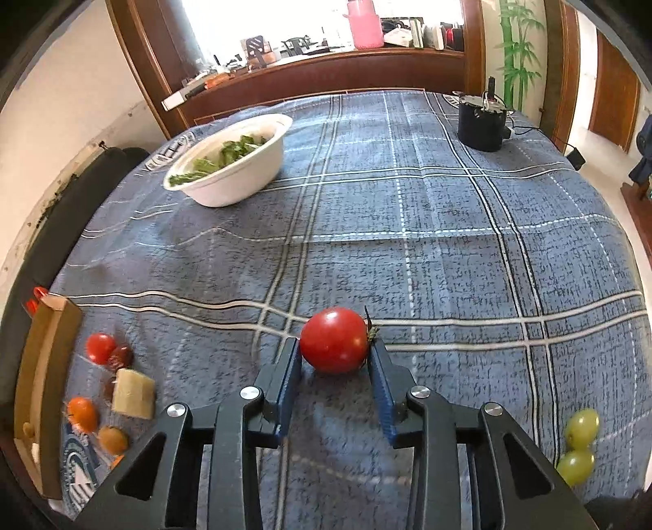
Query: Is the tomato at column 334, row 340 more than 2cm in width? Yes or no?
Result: Yes
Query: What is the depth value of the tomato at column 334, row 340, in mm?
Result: I'd estimate 107mm.
